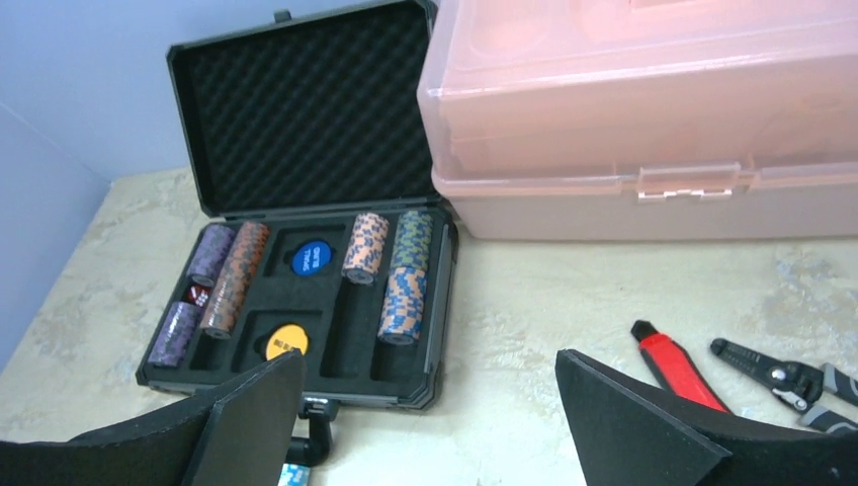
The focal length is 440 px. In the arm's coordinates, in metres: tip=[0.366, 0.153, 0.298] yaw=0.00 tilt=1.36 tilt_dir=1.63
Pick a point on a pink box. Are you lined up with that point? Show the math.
Pink box: at (635, 118)
Spot straight below the gripper: (528, 477)
Gap right in the image ≈ 0.127 m
Gap up in the image ≈ 0.209 m
Image right, in the arm's axes = (cos(yaw), sin(yaw)) = (cos(0.00), sin(0.00)) = (1.000, 0.000)
Image up, in the arm's axes = (-sin(yaw), cos(yaw)) = (0.000, 1.000)
Move = gap right · image right + gap up · image up = 0.127 · (1.000, 0.000) + 0.209 · (0.000, 1.000) = (0.127, 0.209) m
Goal = tip + move = (0.366, 0.153) + (0.127, 0.209) = (0.493, 0.362) m
Distance to move = √(0.127² + 0.209²) = 0.245 m
Lined up (within 0.02 m)? 0.245 ≥ 0.02, so no
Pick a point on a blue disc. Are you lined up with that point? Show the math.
Blue disc: at (311, 258)
Spot straight below the gripper: (528, 477)
Gap right in the image ≈ -0.217 m
Gap up in the image ≈ 0.235 m
Image right, in the arm's axes = (cos(yaw), sin(yaw)) = (cos(0.00), sin(0.00)) = (1.000, 0.000)
Image up, in the arm's axes = (-sin(yaw), cos(yaw)) = (0.000, 1.000)
Move = gap right · image right + gap up · image up = -0.217 · (1.000, 0.000) + 0.235 · (0.000, 1.000) = (-0.217, 0.235) m
Goal = tip + move = (0.366, 0.153) + (-0.217, 0.235) = (0.149, 0.388) m
Distance to move = √((-0.217)² + 0.235²) = 0.320 m
Lined up (within 0.02 m)? 0.320 ≥ 0.02, so no
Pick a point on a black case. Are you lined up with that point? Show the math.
Black case: at (295, 88)
Spot straight below the gripper: (528, 477)
Gap right in the image ≈ -0.195 m
Gap up in the image ≈ 0.389 m
Image right, in the arm's axes = (cos(yaw), sin(yaw)) = (cos(0.00), sin(0.00)) = (1.000, 0.000)
Image up, in the arm's axes = (-sin(yaw), cos(yaw)) = (0.000, 1.000)
Move = gap right · image right + gap up · image up = -0.195 · (1.000, 0.000) + 0.389 · (0.000, 1.000) = (-0.195, 0.389) m
Goal = tip + move = (0.366, 0.153) + (-0.195, 0.389) = (0.171, 0.542) m
Distance to move = √((-0.195)² + 0.389²) = 0.435 m
Lined up (within 0.02 m)? 0.435 ≥ 0.02, so no
